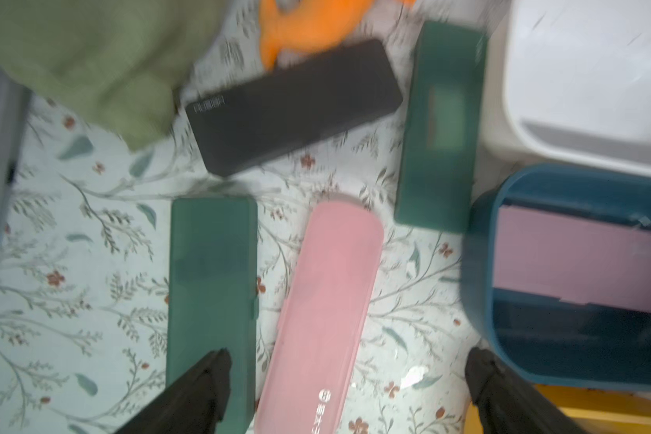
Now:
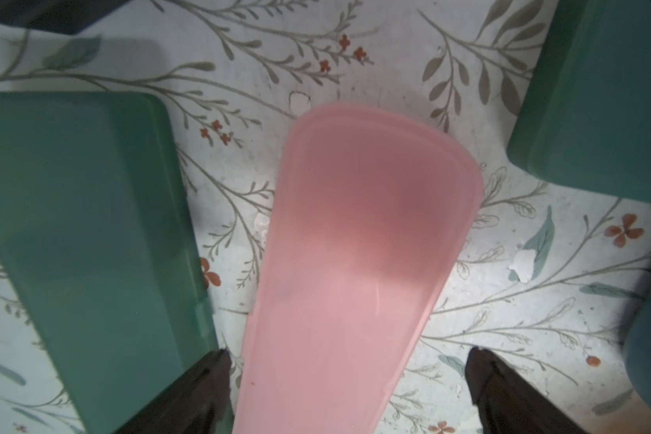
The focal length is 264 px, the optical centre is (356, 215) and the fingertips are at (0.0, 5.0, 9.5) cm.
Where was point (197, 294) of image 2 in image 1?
[253, 297]
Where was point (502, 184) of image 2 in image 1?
[394, 233]
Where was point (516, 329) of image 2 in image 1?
[416, 306]
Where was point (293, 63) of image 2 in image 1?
[312, 190]
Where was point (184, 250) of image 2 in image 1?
[251, 271]
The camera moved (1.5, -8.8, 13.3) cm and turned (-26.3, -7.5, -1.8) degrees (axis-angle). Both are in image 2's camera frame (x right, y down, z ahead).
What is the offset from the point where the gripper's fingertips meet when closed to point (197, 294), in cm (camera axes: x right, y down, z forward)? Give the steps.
Match in image 1: (253, 297)
Lens distortion: small
Without the rotation = (253, 297) rotated by (26.3, 7.5, 1.8) degrees = (294, 170)
Disparity in y = 170 - 294 = -124 px
Pixels from centre = 170 - 215 = -45 px
Depth = (focal length × move down - pixels from centre × move ahead) / disparity = (264 × (-8.8) - (-45) × 13.3) / (-124) = (-2323.2 - (-598.5)) / (-124) = -1724.7 / (-124) = 13.9 cm
Right of the camera ≈ -8.4 cm
Down from the camera ≈ 3.9 cm
From the fingertips = (right, down, depth) - fingertips = (-8.4, 3.9, 13.9) - (0.0, 5.0, 9.5) = (-8.4, -1.1, 4.4) cm
Would closing now pinch that exact spot? no
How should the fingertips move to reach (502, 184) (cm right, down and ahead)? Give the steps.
Match in image 1: (394, 233)
Lens distortion: small, but non-square pixels can throw off triangulation
Depth by eye ≈ 10.5 cm
Right of the camera = (x - centre x) × depth / focal length = (502 - 356) × 10.5 / 264 = 5.8 cm
Down from the camera = (y - centre y) × depth / focal length = (184 - 215) × 10.5 / 264 = -1.2 cm
From the fingertips = (right, down, depth) - fingertips = (5.8, -1.2, 10.5) - (0.0, 5.0, 9.5) = (5.8, -6.2, 1.0) cm
Would closing now pinch that exact spot? no
